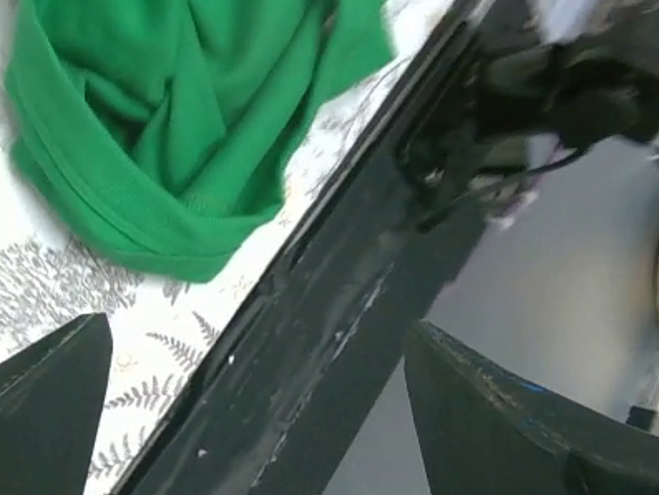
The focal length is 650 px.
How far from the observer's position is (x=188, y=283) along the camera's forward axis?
323 mm

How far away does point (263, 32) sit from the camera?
27.6cm

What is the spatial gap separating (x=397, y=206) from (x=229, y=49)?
0.193 meters

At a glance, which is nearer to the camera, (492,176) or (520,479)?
(520,479)

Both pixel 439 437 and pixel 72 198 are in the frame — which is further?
pixel 72 198

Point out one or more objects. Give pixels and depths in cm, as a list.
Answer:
- black rail (291, 347): 38.1 cm

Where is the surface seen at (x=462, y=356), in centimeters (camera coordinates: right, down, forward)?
(2.3, 1.9, 11.7)

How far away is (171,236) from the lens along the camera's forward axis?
26.1cm

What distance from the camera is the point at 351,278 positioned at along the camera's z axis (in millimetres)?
412

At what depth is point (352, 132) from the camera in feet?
1.315

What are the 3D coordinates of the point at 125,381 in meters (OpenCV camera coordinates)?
(-0.097, 0.064, 0.301)

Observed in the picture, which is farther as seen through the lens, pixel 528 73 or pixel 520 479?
pixel 528 73

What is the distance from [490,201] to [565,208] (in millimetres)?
126

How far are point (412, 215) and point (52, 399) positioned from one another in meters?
0.364

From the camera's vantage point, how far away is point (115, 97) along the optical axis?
253 mm

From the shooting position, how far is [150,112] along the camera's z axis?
0.267m

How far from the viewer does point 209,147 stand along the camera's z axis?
0.284m

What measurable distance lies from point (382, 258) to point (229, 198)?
6.63 inches
